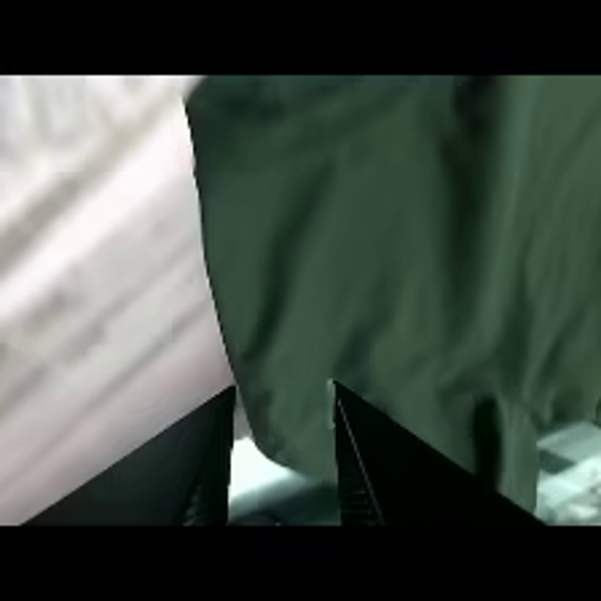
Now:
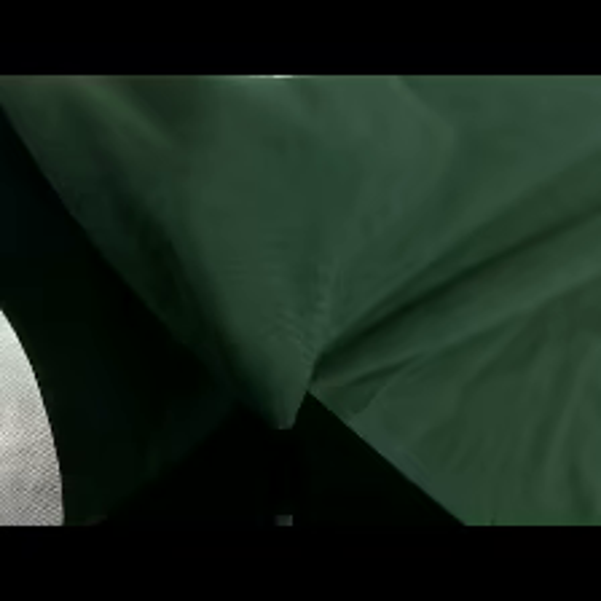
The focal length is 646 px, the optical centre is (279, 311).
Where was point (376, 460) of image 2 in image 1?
on the gripper
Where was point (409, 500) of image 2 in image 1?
on the gripper
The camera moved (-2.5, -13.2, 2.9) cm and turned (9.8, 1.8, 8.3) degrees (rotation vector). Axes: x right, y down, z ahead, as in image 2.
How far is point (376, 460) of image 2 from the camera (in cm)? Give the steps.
Match in image 1: it moves with the camera, so can't triangulate
Depth by eye ≈ 12.6 cm
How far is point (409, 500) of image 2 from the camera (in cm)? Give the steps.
Match in image 1: it moves with the camera, so can't triangulate
Depth by eye ≈ 11.3 cm
